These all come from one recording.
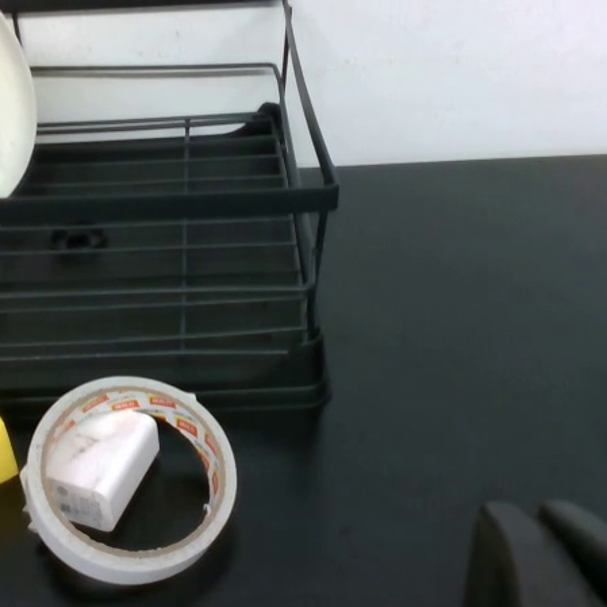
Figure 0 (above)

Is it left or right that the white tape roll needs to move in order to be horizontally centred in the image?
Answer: right
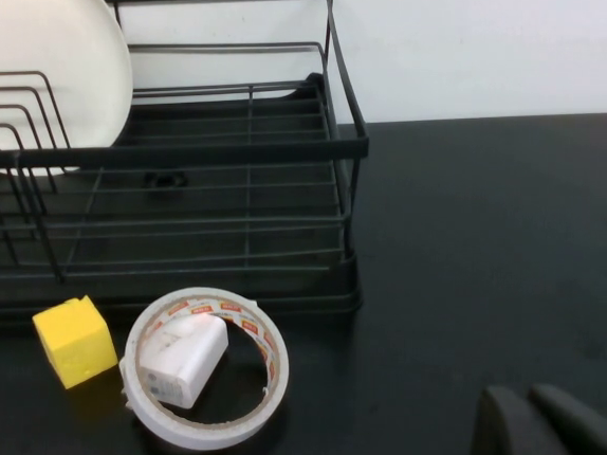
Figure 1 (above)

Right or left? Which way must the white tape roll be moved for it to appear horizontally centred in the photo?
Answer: right
